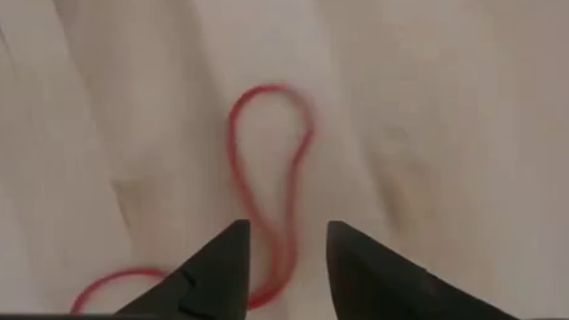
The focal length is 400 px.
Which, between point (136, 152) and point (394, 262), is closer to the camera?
point (394, 262)

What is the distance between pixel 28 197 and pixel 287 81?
114 mm

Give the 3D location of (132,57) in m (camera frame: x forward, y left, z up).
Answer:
(0.152, 0.059, 0.040)

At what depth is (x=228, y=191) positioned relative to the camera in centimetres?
14.9

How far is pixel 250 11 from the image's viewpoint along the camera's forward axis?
0.489 feet

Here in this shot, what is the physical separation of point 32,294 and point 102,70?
0.314 ft

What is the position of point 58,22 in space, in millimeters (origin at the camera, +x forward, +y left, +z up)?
(155, 91, 55)

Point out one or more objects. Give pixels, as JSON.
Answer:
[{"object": "red rubber band", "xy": [267, 190]}]

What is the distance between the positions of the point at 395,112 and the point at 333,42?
0.034 m

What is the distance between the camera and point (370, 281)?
0.247 ft

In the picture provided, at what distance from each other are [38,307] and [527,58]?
20.7 centimetres

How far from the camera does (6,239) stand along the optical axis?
0.155 meters

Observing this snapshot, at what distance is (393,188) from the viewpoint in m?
0.144

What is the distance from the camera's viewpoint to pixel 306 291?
0.146 meters

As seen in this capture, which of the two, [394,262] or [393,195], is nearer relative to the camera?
[394,262]

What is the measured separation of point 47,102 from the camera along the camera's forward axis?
0.155 metres

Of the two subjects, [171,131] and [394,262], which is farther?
[171,131]

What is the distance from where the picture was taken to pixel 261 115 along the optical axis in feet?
0.486
